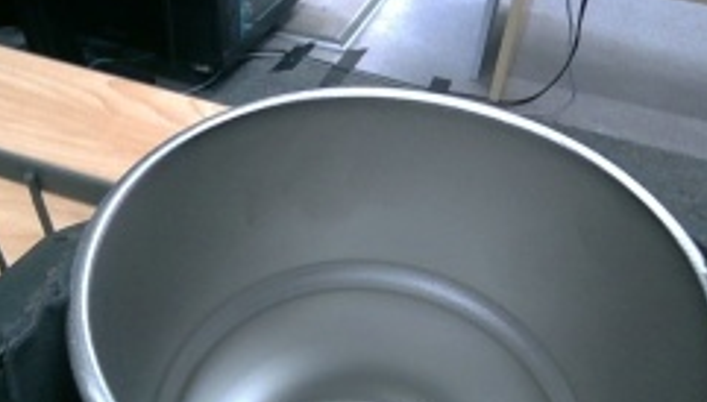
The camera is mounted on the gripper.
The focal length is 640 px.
(1) How far is point column 412, row 19 from where the picture was taken? Give it in metres.
Solution: 1.932 m.
(2) Please tell me the depth of point column 30, row 45 as seen from the camera. Give it in metres.
Solution: 1.401 m.
(3) What distance is the metal cup at pixel column 400, row 344 from the camera at? Give it in metres.
Solution: 0.127 m.
(4) Which object lies further away from the lens, point column 159, row 309 or point column 667, row 45?
Solution: Point column 667, row 45.
